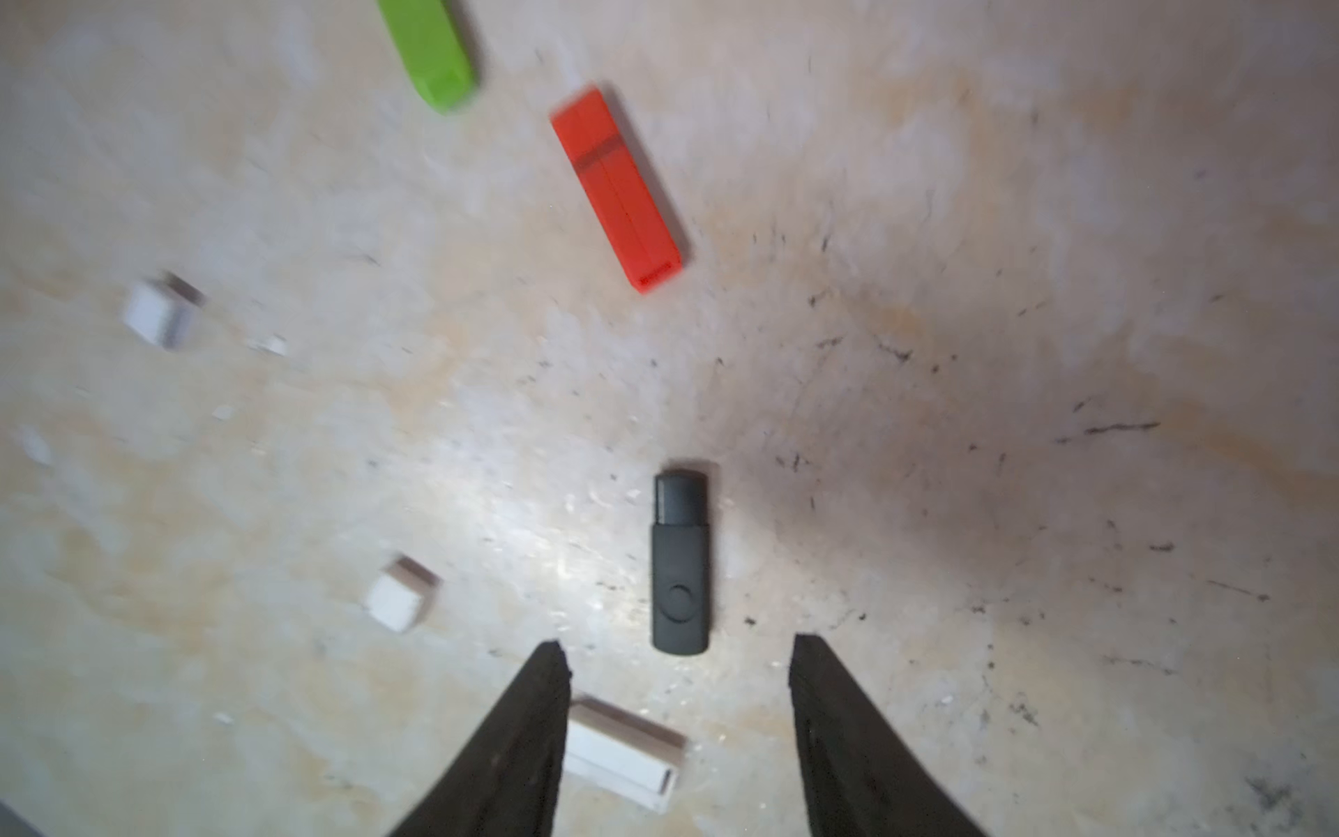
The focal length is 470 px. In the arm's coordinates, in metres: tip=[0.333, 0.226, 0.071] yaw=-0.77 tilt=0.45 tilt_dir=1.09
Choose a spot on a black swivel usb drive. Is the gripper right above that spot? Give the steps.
Black swivel usb drive: at (681, 563)
Going straight down, the gripper lands at: (698, 579)
Offset right in the picture ≈ -0.005 m
Offset up in the picture ≈ 0.005 m
Picture right, in the arm's axes = (cos(yaw), sin(yaw)) = (cos(-0.77), sin(-0.77)) = (0.718, -0.696)
Picture up, in the arm's axes = (-sin(yaw), cos(yaw)) = (0.696, 0.718)
Move = offset right · picture right + offset up · picture up = -0.005 · (0.718, -0.696) + 0.005 · (0.696, 0.718) = (0.000, 0.007) m
Target = tip + move = (0.333, 0.226) + (0.000, 0.007) = (0.333, 0.233) m
Length of the move = √(0.000² + 0.007²) = 0.007 m
Lined up (within 0.02 m)? 0.007 < 0.02, so yes
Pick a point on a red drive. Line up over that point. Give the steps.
Red drive: at (615, 190)
Going straight down, the gripper lands at: (698, 579)
Offset right in the picture ≈ -0.025 m
Offset up in the picture ≈ 0.111 m
Picture right, in the arm's axes = (cos(yaw), sin(yaw)) = (cos(-0.77), sin(-0.77)) = (0.718, -0.696)
Picture up, in the arm's axes = (-sin(yaw), cos(yaw)) = (0.696, 0.718)
Move = offset right · picture right + offset up · picture up = -0.025 · (0.718, -0.696) + 0.111 · (0.696, 0.718) = (0.059, 0.097) m
Target = tip + move = (0.333, 0.226) + (0.059, 0.097) = (0.392, 0.323) m
Length of the move = √(0.059² + 0.097²) = 0.114 m
Lined up already (within 0.02 m)? 0.114 ≥ 0.02, so no
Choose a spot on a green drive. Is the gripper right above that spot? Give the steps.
Green drive: at (427, 50)
Going straight down, the gripper lands at: (698, 579)
Offset right in the picture ≈ -0.084 m
Offset up in the picture ≈ 0.151 m
Picture right, in the arm's axes = (cos(yaw), sin(yaw)) = (cos(-0.77), sin(-0.77)) = (0.718, -0.696)
Picture up, in the arm's axes = (-sin(yaw), cos(yaw)) = (0.696, 0.718)
Move = offset right · picture right + offset up · picture up = -0.084 · (0.718, -0.696) + 0.151 · (0.696, 0.718) = (0.045, 0.167) m
Target = tip + move = (0.333, 0.226) + (0.045, 0.167) = (0.378, 0.393) m
Length of the move = √(0.045² + 0.167²) = 0.173 m
Lined up (within 0.02 m)? 0.173 ≥ 0.02, so no
